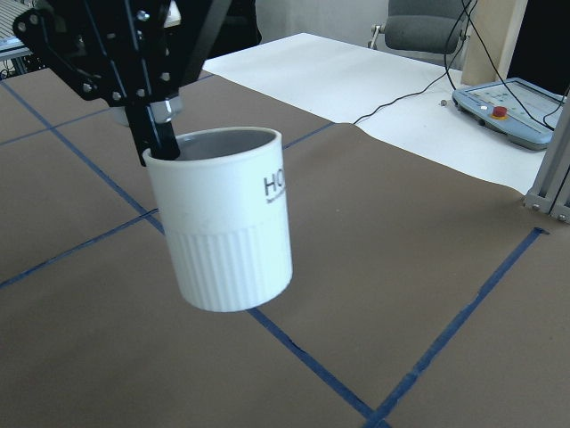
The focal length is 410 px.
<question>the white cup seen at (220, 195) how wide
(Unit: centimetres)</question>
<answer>Looks like 7.5 centimetres.</answer>
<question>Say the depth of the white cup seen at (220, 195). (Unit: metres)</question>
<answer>Roughly 0.227 metres.</answer>
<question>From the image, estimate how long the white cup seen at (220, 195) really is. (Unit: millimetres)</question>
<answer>Somewhere around 119 millimetres.</answer>
